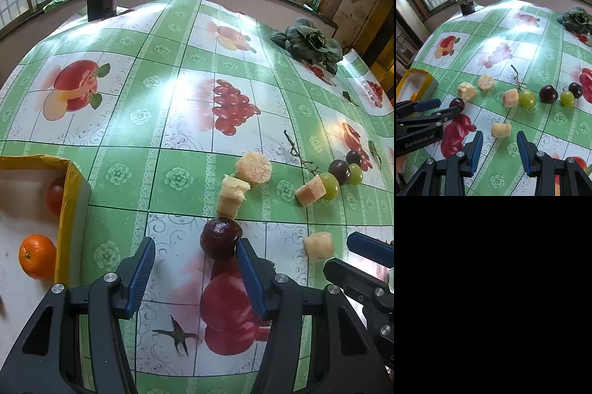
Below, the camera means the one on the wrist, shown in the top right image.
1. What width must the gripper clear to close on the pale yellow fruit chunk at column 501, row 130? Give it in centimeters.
Approximately 2.6 cm.
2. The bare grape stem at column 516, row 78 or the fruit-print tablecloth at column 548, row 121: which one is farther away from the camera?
The bare grape stem is the more distant one.
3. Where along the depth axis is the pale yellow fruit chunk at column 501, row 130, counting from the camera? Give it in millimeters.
About 133 mm from the camera.
